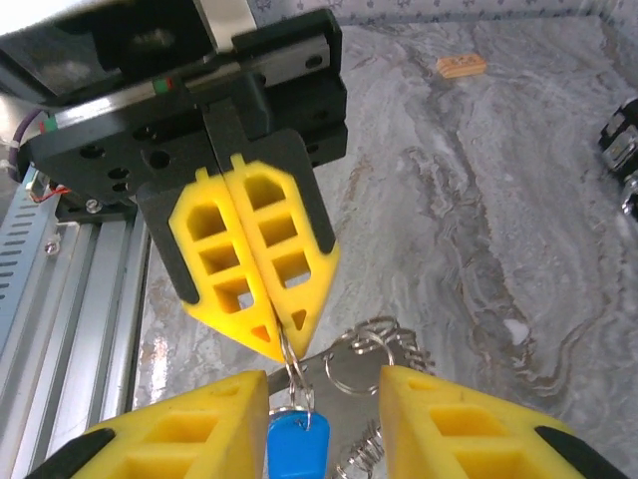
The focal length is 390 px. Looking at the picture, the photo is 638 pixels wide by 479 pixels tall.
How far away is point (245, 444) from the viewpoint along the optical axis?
70 millimetres

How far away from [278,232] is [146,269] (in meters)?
0.259

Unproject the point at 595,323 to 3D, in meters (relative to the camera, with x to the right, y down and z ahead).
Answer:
(0.223, 0.068, 0.312)

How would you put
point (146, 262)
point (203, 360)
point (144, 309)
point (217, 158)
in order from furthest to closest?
point (146, 262), point (144, 309), point (203, 360), point (217, 158)

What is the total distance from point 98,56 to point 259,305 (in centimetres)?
7.5

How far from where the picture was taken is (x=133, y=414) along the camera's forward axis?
0.071 m

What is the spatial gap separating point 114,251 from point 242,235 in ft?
0.910

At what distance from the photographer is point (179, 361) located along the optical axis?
0.283 metres

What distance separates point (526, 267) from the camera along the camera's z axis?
0.343 metres

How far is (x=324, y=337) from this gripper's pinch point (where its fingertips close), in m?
0.210

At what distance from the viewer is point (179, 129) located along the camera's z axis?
0.120 metres

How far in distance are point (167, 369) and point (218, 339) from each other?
41 mm

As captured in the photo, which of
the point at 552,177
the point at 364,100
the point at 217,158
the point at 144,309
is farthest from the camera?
the point at 364,100

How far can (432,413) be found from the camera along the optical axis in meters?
0.070

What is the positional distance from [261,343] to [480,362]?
0.230 m

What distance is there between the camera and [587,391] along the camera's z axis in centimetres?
28.0

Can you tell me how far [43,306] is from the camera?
0.306 m

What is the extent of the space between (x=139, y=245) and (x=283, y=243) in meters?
0.274

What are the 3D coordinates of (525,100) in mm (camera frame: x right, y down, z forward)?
(267, -181, 501)

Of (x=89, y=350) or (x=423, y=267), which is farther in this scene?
(x=423, y=267)

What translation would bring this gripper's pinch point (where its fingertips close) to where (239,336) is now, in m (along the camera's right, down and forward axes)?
(-0.025, -0.007, 0.023)

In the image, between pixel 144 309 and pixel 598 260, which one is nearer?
pixel 144 309

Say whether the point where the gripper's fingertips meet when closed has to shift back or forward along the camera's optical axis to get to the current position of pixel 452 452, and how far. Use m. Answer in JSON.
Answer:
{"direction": "back", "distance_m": 0.036}

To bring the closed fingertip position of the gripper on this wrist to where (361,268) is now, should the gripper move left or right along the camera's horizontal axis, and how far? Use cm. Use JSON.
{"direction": "right", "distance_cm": 3.4}

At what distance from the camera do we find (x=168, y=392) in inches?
10.62

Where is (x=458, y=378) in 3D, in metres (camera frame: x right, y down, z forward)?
(0.100, 0.101, 0.283)

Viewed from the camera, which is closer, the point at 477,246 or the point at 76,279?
the point at 76,279
